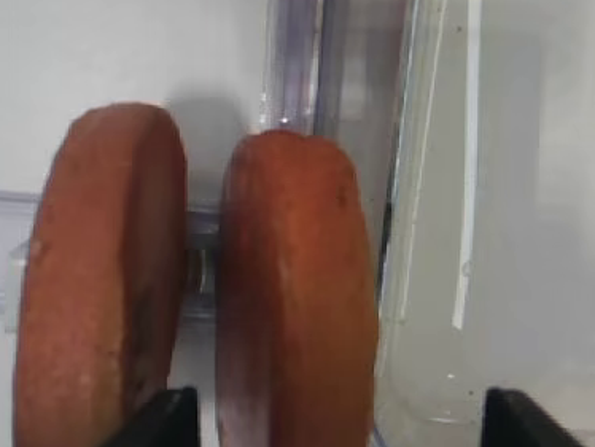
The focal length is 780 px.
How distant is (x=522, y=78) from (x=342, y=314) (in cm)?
11.8

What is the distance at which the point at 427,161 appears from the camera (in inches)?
8.77

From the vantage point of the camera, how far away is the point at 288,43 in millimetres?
216

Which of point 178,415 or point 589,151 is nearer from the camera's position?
point 178,415

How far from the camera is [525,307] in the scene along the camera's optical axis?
23.2 cm

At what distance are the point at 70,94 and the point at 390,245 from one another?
98mm

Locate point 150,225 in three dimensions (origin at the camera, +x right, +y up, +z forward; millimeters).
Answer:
(-28, 0, 151)

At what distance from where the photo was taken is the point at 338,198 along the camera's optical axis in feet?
0.468

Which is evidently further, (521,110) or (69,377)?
(521,110)

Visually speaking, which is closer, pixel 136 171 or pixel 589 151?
pixel 136 171

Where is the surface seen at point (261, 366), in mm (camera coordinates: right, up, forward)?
(-7, -27, 146)

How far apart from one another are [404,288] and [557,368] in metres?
0.055

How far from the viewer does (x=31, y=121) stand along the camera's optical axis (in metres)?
0.217

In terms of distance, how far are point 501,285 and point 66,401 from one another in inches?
5.61

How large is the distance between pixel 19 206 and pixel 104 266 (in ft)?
0.332

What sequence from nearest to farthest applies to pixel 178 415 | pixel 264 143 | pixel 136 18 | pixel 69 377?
pixel 178 415 < pixel 69 377 < pixel 264 143 < pixel 136 18

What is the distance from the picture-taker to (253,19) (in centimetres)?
21.4

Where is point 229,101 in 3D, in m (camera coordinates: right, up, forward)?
(-0.019, 0.034, 0.218)

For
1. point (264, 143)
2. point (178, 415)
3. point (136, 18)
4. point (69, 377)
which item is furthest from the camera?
point (136, 18)

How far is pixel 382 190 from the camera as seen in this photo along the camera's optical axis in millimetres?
224

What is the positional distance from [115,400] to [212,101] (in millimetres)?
108

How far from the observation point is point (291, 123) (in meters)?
0.220

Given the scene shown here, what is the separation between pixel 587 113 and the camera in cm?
22.1
